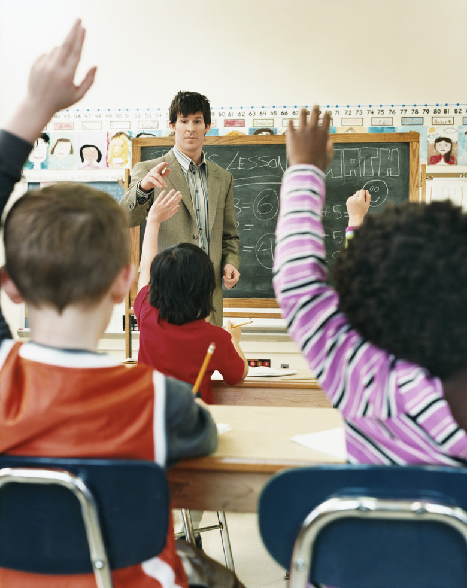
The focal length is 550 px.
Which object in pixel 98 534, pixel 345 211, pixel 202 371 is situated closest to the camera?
pixel 98 534

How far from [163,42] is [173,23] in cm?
17

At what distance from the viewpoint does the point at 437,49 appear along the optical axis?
13.4 ft

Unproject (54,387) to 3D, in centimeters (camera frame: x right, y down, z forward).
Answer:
(-24, 12, 73)

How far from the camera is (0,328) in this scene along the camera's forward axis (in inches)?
34.9

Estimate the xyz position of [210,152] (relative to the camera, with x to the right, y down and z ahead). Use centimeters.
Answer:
(-16, -100, 390)

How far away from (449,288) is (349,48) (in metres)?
3.97

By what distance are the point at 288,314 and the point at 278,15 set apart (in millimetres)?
4088

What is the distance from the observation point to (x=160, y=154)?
3801 mm

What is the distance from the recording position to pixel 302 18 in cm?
421

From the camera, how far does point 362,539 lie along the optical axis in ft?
2.24

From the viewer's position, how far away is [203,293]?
1731 millimetres

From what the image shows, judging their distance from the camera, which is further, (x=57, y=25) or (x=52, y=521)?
(x=57, y=25)

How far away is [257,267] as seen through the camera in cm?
393

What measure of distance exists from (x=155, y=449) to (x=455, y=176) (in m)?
3.93

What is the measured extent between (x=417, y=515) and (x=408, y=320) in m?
0.24

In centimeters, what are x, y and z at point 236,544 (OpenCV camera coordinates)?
(1, 98, 216)

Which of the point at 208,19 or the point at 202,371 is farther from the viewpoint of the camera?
the point at 208,19

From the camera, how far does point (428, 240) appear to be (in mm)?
714

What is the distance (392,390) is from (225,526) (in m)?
1.24

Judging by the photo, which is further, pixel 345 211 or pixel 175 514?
pixel 345 211

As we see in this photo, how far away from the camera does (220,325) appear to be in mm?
3107

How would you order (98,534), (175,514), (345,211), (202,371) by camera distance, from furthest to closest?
(345,211) → (175,514) → (202,371) → (98,534)
